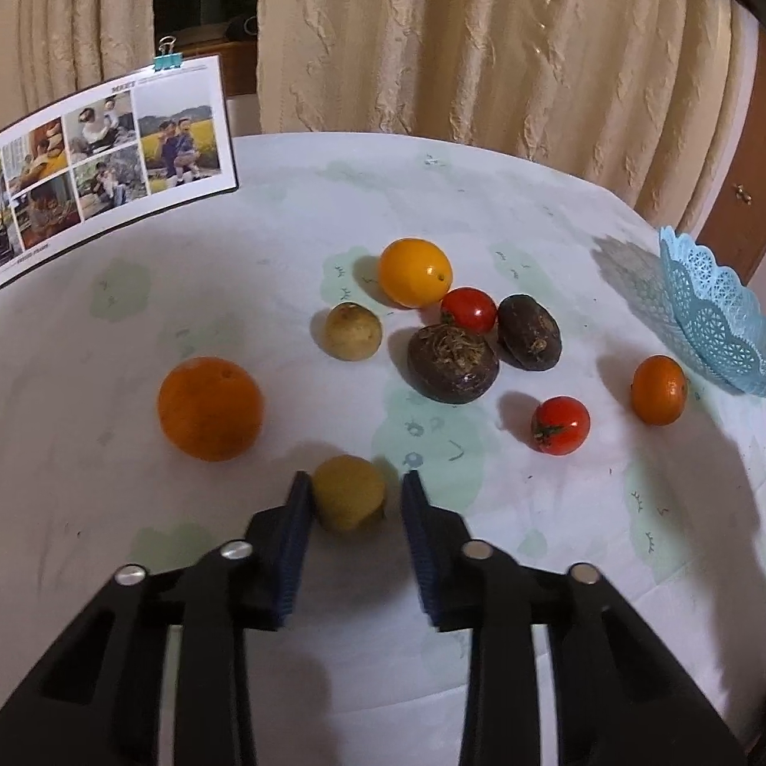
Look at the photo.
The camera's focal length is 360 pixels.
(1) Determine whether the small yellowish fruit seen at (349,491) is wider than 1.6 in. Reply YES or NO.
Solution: NO.
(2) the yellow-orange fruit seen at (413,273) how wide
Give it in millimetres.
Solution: Around 39 mm across.
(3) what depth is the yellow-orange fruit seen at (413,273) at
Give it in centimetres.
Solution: Depth: 17.1 cm.
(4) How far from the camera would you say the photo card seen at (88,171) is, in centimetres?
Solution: Around 20.4 cm.
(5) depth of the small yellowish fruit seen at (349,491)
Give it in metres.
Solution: Depth: 0.110 m.
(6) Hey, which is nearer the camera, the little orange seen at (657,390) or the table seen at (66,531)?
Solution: That would be the table.
